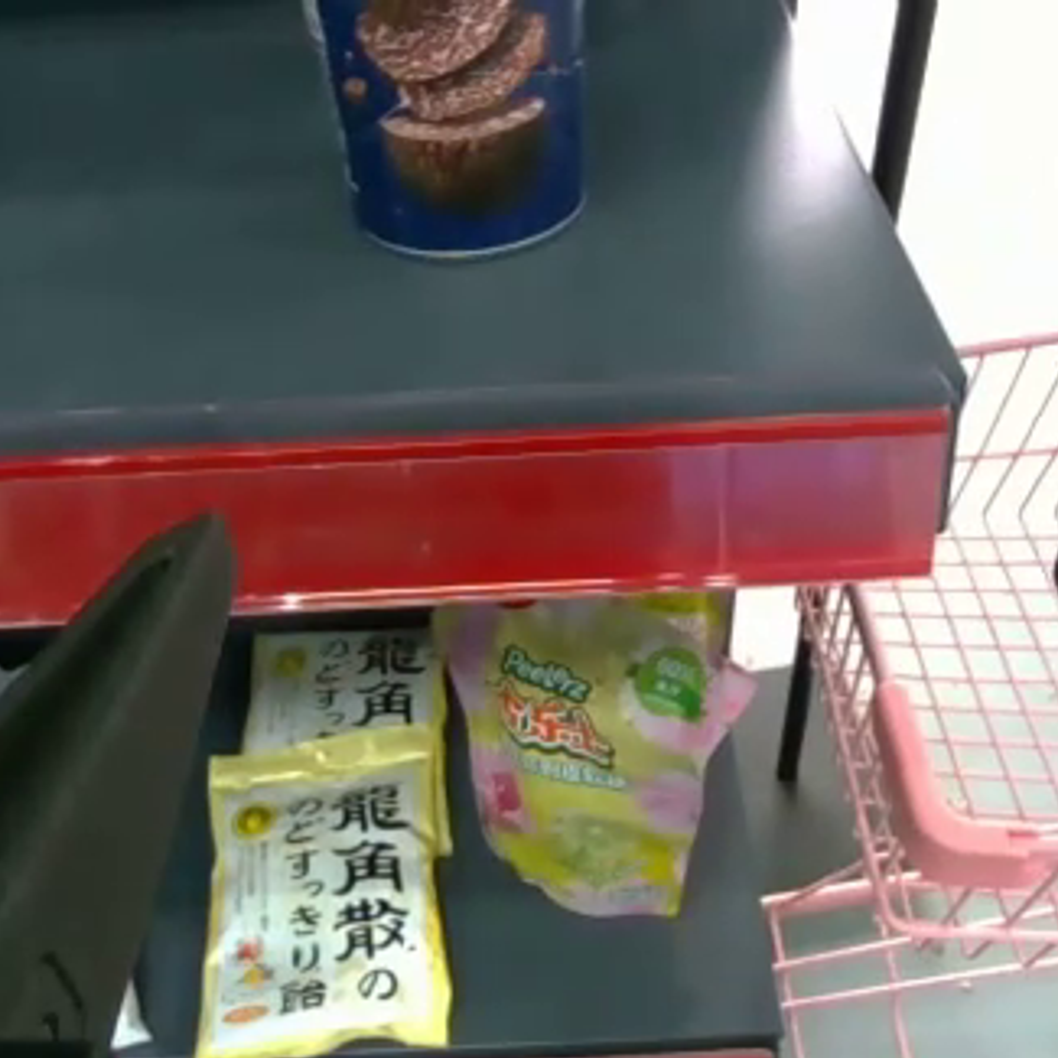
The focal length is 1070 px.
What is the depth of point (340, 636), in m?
0.67
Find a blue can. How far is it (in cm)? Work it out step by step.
Position in the image: (450, 118)
Endpoints: (343, 128), (581, 128)
Span in the image = 581 - 343 = 238 px
True span ≈ 5.9 cm
Distance = focal length × true span / span in the image = 1070 × 5.9 / 238 = 26.5 cm
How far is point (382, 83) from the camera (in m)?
0.25
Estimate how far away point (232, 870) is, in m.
0.58
